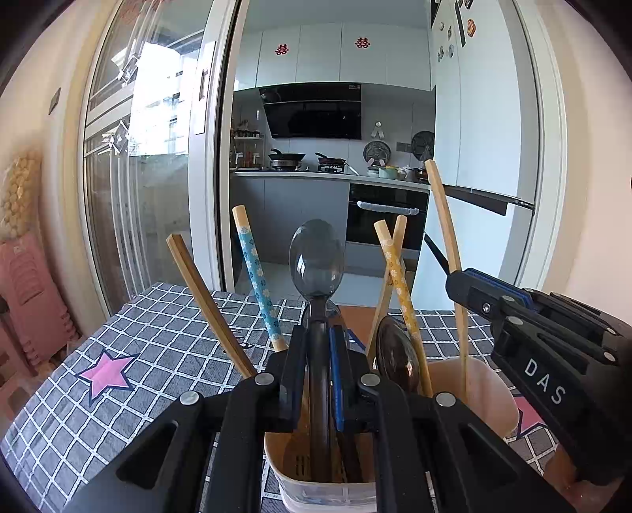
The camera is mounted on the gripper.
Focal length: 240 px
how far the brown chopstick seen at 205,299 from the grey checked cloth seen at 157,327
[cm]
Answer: They're about 34.9 cm apart.
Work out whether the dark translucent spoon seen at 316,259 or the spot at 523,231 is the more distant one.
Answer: The spot at 523,231, it's more distant.
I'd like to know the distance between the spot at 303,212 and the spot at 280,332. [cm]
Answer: That's roughly 180.0 cm.
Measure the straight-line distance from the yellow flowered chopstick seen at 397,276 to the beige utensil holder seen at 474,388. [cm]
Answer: My estimate is 11.0 cm.
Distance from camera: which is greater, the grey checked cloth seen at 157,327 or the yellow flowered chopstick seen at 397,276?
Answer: The more distant is the grey checked cloth.
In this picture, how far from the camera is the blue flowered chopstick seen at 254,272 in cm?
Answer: Its depth is about 13.4 cm.
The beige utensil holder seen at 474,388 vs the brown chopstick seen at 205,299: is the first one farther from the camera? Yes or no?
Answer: yes
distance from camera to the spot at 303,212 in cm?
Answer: About 186.5 cm from the camera.
